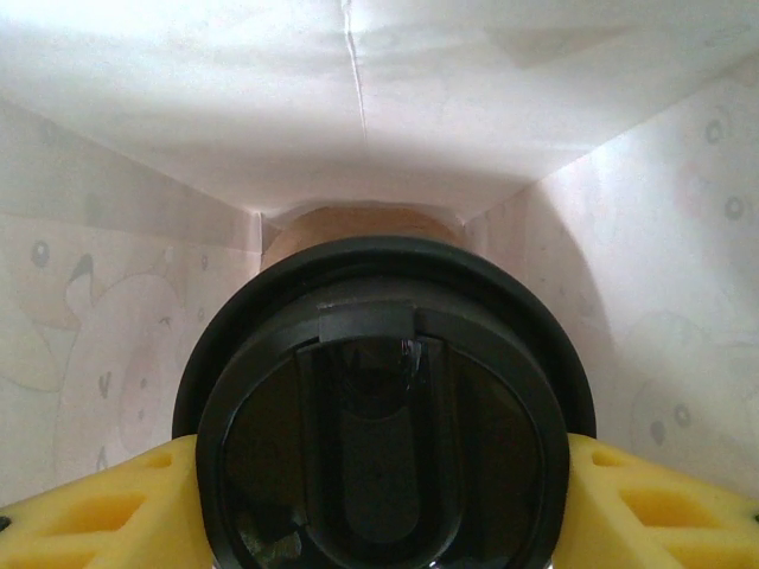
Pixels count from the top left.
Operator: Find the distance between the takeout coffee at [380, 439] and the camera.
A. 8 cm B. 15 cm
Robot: A
